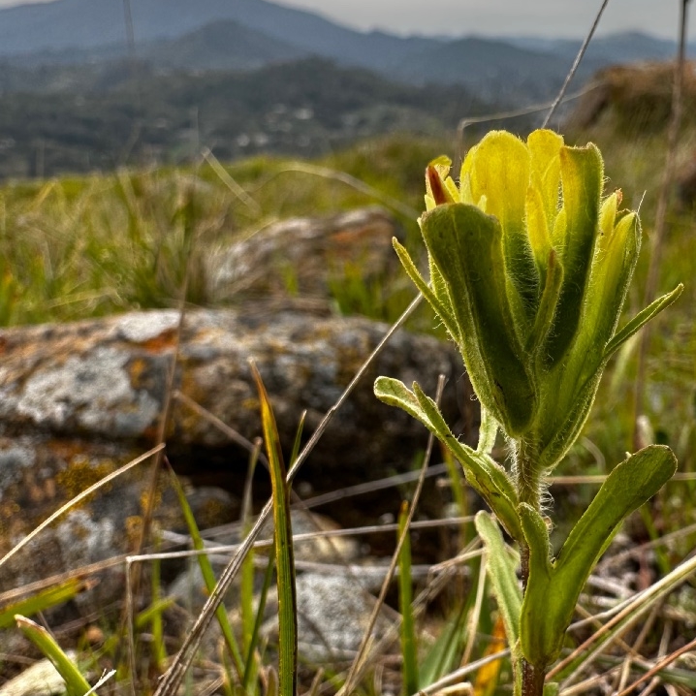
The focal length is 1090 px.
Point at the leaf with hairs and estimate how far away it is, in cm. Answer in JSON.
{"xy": [586, 552], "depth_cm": 11.4}
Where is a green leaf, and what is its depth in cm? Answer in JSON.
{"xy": [483, 308], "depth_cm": 10.9}
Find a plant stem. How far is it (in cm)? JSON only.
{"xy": [528, 671], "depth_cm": 12.2}
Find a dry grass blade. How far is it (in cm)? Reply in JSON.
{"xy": [185, 657], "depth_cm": 15.0}
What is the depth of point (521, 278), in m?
0.11
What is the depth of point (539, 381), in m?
0.11
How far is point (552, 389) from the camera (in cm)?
11.5
